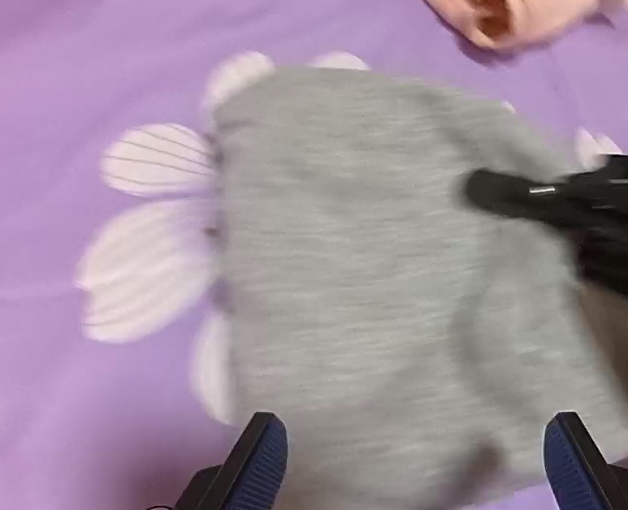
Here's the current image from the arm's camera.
[request] how far away is the spot at pixel (605, 198) from the camera in this shot
Measure in cm. Reply in plain English.
[reply] The estimated depth of the spot at pixel (605, 198) from the camera is 15.7 centimeters.
[request] Say the depth of the spot at pixel (122, 338). Measure in cm. Reply in plain English.
[reply] The z-distance from the camera to the spot at pixel (122, 338) is 22.1 centimeters.
[request] Work out how far the spot at pixel (348, 10) is from the spot at pixel (122, 338). Measure in cm. Reply in plain English.
[reply] distance from the spot at pixel (348, 10) to the spot at pixel (122, 338) is roughly 31.6 centimeters
[request] What's the distance from my viewpoint to the spot at pixel (130, 28) (cm)? Reply in plain English.
[reply] Along the camera's viewing axis, the spot at pixel (130, 28) is 33.4 centimeters out.
[request] Of the spot at pixel (348, 10) and the spot at pixel (140, 66), which one is farther from the camera? Reply in plain English.
[reply] Between the spot at pixel (348, 10) and the spot at pixel (140, 66), the one that lies farther from the camera is the spot at pixel (348, 10).
